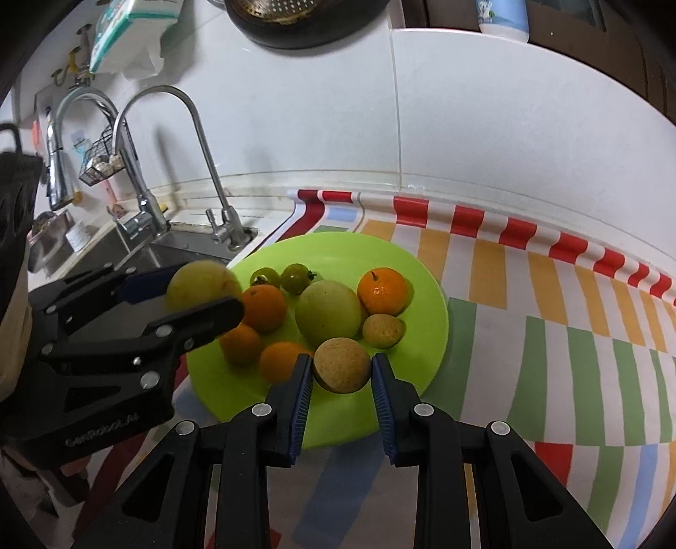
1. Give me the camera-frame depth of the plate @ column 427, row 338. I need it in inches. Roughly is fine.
7
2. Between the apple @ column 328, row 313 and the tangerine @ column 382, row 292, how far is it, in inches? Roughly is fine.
2
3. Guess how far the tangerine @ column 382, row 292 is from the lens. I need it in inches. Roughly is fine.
8
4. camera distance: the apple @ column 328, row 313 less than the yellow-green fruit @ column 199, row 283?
no
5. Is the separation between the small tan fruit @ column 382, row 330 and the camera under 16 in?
yes
